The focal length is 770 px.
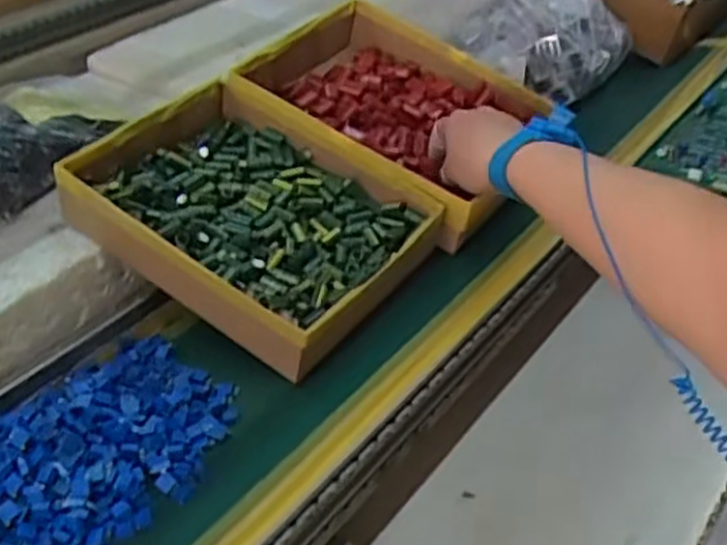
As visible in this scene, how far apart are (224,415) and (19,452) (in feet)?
0.396

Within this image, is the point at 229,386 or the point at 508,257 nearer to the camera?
the point at 229,386

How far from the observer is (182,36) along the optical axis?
33.71 inches

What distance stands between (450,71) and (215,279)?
0.367 metres

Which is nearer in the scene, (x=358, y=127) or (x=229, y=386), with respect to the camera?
(x=229, y=386)

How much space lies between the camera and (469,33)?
32.69 inches

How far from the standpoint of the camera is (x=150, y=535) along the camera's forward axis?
0.429m

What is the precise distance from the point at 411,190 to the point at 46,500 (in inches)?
13.22

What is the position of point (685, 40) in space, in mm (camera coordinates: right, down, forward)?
(400, -288, 960)

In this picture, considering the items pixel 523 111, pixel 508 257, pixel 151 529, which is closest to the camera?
pixel 151 529

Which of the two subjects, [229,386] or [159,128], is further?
[159,128]

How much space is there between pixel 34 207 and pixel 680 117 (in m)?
0.655

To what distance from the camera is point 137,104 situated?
2.477 feet

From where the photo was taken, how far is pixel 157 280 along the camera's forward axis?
0.550m

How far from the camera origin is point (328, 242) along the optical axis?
59.5cm

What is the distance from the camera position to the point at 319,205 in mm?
621

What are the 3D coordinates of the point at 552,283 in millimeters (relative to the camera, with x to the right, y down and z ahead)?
(159, 9, 650)

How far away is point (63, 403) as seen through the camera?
48.5cm

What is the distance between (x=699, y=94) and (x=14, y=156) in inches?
27.64

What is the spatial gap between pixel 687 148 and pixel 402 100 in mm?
287

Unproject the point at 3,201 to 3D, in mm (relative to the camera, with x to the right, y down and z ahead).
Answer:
(-271, -54, 583)

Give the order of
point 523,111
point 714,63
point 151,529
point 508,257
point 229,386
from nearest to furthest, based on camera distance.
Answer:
1. point 151,529
2. point 229,386
3. point 508,257
4. point 523,111
5. point 714,63

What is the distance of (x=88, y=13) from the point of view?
1221 millimetres
